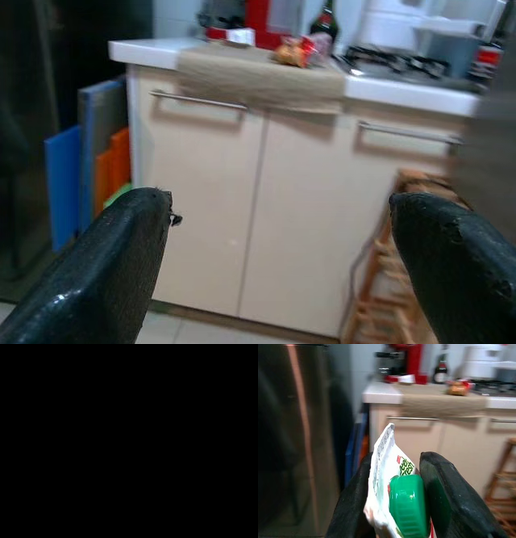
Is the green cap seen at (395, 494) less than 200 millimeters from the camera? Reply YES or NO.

YES

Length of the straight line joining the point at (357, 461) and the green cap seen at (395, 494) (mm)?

547 millimeters

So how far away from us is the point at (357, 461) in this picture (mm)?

603 millimeters

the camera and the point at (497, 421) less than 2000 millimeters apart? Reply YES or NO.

YES

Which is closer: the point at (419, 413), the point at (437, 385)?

The point at (419, 413)

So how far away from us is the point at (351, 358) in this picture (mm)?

1002 millimeters

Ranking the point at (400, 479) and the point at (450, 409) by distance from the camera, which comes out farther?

The point at (450, 409)

